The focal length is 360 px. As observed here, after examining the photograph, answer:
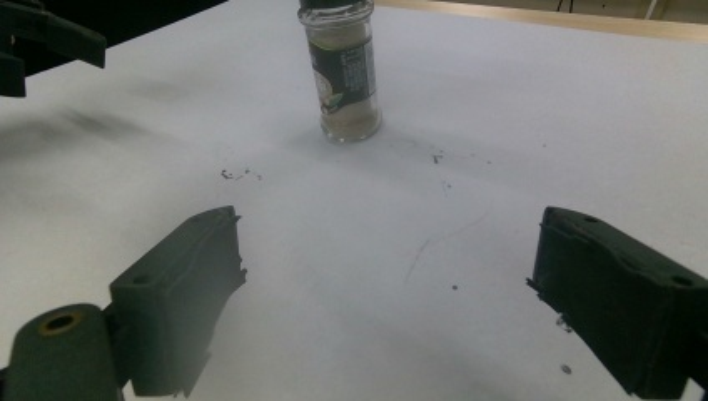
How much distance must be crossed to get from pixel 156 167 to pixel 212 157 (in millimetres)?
40

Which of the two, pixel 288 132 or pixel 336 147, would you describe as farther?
pixel 288 132

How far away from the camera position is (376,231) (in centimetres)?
18.0

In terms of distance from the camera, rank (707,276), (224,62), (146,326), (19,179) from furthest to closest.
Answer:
(224,62) → (19,179) → (707,276) → (146,326)

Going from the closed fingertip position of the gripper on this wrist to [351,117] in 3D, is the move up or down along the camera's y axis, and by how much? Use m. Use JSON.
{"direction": "up", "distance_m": 0.058}

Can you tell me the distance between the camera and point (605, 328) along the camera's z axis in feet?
0.243

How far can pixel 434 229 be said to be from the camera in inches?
6.92

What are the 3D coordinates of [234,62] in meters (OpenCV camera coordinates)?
(-0.120, -0.139, 0.366)

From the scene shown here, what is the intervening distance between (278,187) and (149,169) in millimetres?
101

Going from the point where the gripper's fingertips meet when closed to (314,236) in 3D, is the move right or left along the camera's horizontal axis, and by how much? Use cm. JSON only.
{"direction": "left", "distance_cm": 2.8}

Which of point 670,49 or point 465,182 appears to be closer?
point 465,182

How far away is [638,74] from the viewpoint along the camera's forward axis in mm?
252

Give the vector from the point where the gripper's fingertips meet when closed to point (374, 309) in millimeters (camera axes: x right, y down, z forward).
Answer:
(0, 39, 37)

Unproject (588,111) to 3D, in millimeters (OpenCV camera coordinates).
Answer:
(149, -56, 228)

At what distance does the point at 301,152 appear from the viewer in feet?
0.778

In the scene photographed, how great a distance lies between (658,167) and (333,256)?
0.173 metres

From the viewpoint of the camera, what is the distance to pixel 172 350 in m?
0.063

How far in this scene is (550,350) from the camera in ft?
0.424

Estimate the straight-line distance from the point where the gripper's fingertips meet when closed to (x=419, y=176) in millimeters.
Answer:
99

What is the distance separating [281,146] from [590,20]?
363mm

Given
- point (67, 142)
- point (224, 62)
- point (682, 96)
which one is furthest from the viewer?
point (224, 62)

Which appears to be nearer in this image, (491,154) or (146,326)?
(146,326)

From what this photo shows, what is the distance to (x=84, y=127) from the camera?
305 millimetres

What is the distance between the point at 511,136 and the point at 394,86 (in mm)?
104

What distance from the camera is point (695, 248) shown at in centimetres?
15.0

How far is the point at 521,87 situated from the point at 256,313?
23.2 cm

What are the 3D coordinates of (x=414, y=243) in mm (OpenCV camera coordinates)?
(29, 20, 172)
